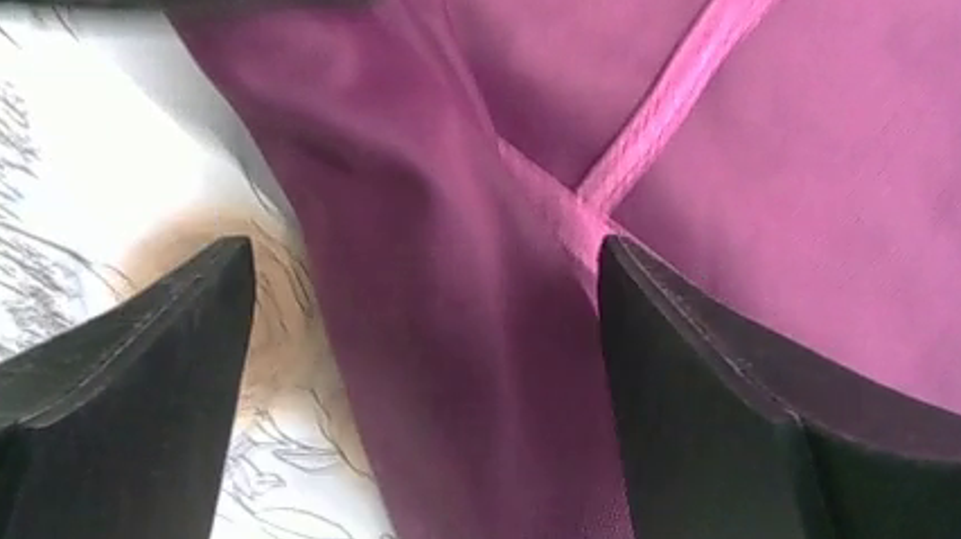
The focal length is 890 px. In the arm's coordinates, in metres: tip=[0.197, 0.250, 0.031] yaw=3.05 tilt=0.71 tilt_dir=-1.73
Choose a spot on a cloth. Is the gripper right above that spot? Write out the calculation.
Cloth: pixel (905, 179)
Going straight down, the gripper lands at: (420, 238)
Error right in the image: about 0.095 m
Error up in the image: about 0.009 m
Image right, in the arm's axes = (cos(yaw), sin(yaw)) = (cos(3.05), sin(3.05)) = (-0.996, 0.091)
Image up, in the arm's axes = (-sin(yaw), cos(yaw)) = (-0.091, -0.996)
Move = error right * image right + error up * image up = 0.095 * (-0.996, 0.091) + 0.009 * (-0.091, -0.996) = (-0.095, 0.000) m
Target = tip + move = (0.197, 0.250) + (-0.095, 0.000) = (0.102, 0.250) m
Distance to move = sqrt((-0.095)^2 + 0.000^2) = 0.095 m
Lined up (within 0.02 m)? 0.095 >= 0.02, so no
